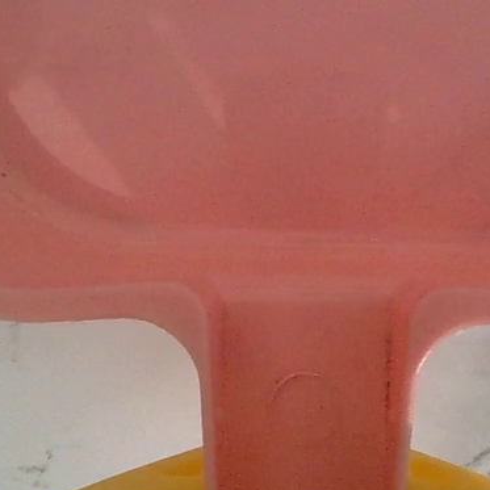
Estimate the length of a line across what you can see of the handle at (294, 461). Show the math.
True size ≈ 2.4 cm
Edges: (206, 461), (406, 461)
Apparent size = 406 − 206 = 200 px
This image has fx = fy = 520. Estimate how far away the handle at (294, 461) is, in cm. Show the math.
Depth = focal length × true size / apparent size = 520 × 2.4 / 200 = 6.2 cm
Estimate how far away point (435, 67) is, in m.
0.085
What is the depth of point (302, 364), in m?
0.061
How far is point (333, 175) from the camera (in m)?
0.089
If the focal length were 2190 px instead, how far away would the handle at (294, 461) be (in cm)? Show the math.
Depth = focal length × true size / apparent size = 2190 × 2.4 / 200 = 26.3 cm
